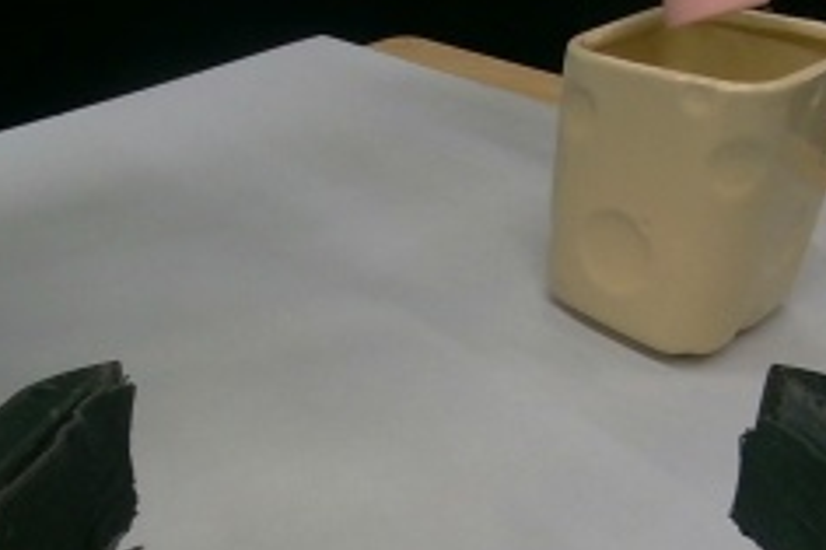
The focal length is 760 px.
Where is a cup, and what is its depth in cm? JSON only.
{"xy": [708, 106], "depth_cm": 23.3}
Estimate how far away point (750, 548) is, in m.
0.227
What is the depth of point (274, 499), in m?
0.257
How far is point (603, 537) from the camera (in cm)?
23.5
